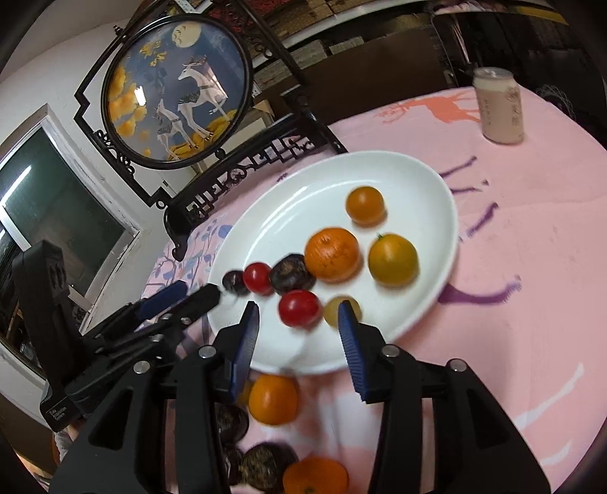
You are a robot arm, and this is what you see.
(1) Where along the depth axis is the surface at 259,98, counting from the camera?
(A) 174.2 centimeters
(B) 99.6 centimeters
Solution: B
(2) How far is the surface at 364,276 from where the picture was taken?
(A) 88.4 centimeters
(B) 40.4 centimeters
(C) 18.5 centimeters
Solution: C
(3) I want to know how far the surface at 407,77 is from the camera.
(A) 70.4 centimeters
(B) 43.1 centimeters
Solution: A
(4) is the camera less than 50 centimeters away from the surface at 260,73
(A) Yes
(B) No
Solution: B
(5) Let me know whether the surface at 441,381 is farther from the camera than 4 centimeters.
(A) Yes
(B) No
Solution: A
